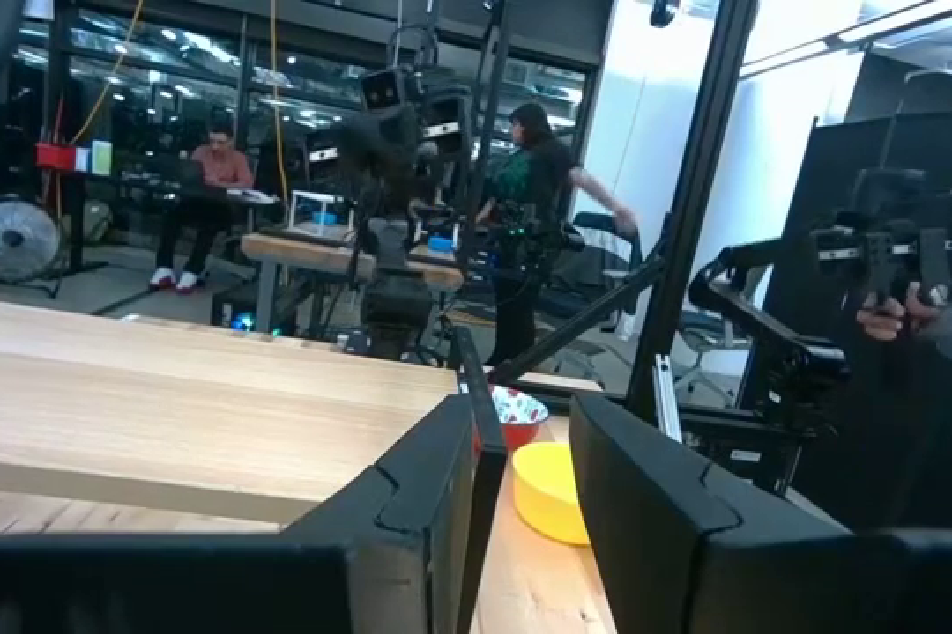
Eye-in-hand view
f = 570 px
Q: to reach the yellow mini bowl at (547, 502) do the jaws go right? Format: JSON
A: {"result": true}
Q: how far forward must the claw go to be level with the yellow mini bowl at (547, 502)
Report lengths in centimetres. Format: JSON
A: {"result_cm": 30.5}
